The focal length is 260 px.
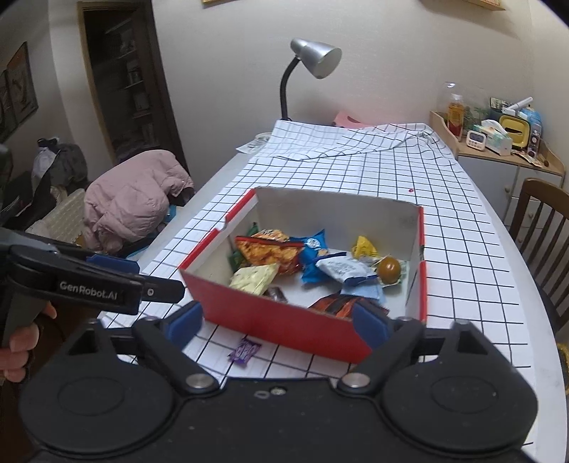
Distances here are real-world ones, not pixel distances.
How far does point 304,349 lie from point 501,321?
0.999ft

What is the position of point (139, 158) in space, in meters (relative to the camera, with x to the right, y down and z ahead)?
(-0.655, -0.392, 1.069)

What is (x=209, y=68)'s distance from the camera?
1.030 metres

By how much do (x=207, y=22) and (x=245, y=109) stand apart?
0.500 m

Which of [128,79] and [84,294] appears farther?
[128,79]

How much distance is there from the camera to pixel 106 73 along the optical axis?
2314mm

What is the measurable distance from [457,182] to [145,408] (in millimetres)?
790

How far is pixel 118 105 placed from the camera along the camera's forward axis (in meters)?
2.681

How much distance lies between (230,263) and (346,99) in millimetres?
968

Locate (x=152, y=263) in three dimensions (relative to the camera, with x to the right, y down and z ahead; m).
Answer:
(-0.259, 0.041, 0.493)

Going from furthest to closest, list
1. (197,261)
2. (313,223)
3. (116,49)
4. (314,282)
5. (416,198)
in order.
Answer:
(116,49) → (416,198) → (313,223) → (314,282) → (197,261)

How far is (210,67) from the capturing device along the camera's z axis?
103.0 cm

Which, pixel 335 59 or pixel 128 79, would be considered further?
pixel 128 79

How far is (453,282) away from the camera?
0.360 metres

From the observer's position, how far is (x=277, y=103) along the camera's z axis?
3.574ft

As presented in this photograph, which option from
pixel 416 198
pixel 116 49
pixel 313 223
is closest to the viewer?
pixel 313 223

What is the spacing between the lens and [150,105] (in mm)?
2415

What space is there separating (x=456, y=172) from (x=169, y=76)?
4.425 ft

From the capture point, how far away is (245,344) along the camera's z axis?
32.6 centimetres

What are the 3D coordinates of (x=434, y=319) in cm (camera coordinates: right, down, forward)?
(21.9, 10.8, 31.8)

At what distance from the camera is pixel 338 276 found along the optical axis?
13.43 inches

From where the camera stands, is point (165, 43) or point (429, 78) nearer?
point (429, 78)

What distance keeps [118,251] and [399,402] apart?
4.120 ft
